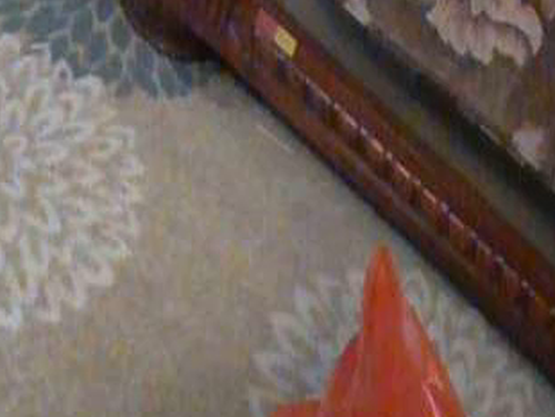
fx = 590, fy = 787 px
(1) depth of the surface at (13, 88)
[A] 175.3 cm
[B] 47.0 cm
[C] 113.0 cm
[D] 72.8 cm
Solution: [D] 72.8 cm
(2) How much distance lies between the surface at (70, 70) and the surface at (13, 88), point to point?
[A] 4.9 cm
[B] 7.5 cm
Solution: [B] 7.5 cm
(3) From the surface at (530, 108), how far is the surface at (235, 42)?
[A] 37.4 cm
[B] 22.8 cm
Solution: [A] 37.4 cm
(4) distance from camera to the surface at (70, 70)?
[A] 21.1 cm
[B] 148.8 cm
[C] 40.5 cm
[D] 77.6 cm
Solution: [D] 77.6 cm
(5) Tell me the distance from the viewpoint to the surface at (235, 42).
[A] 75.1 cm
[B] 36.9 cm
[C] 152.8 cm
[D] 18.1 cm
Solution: [A] 75.1 cm
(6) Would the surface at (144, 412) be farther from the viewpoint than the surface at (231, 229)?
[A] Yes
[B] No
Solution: [B] No
